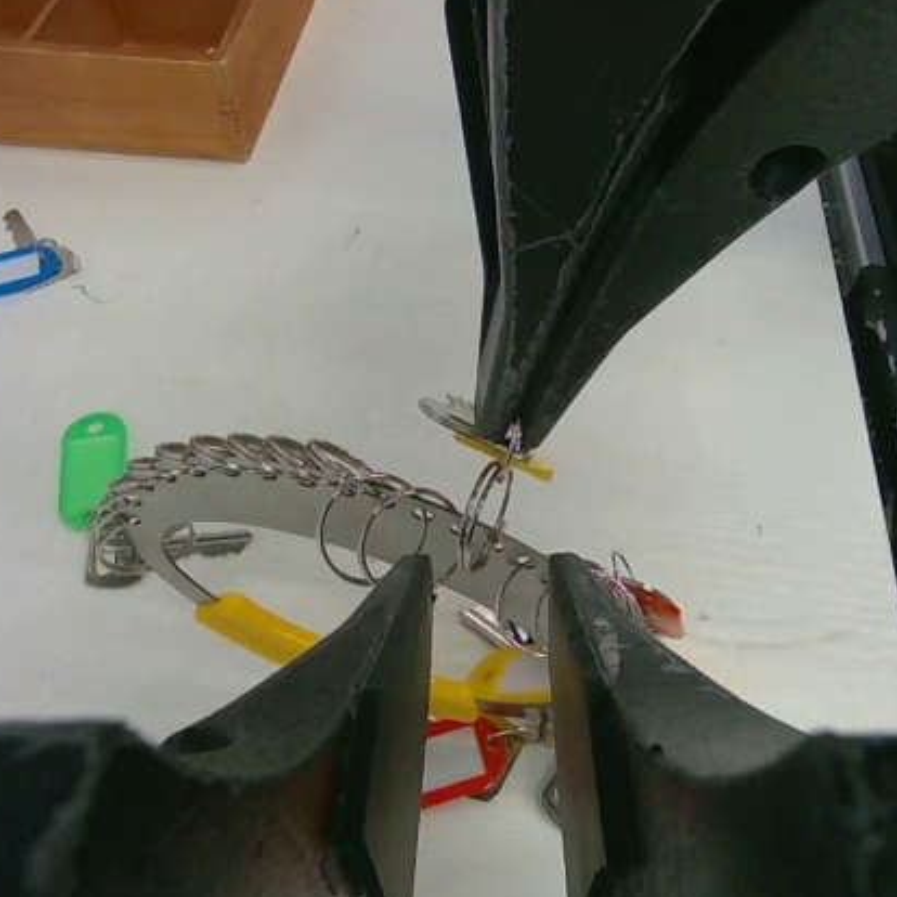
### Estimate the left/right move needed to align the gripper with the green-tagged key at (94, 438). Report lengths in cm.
13.9 centimetres left, roughly.

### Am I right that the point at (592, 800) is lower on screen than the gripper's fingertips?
Yes.

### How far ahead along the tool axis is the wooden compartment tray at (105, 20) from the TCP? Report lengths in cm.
The wooden compartment tray at (105, 20) is 35.2 centimetres ahead.

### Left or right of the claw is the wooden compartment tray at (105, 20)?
Pretty sure it's left.

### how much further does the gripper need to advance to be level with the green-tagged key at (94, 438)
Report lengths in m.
About 0.114 metres.

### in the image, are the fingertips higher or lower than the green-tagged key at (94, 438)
In the image, the fingertips appear lower than the green-tagged key at (94, 438).

